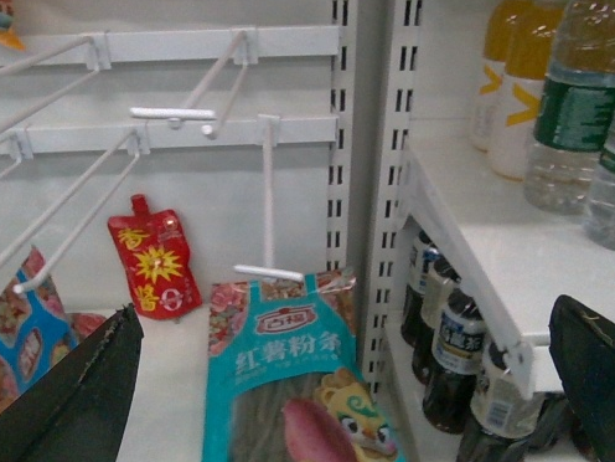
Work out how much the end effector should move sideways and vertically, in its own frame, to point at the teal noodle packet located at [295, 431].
left: 9mm, down: 341mm
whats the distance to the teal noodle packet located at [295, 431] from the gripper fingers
~409mm
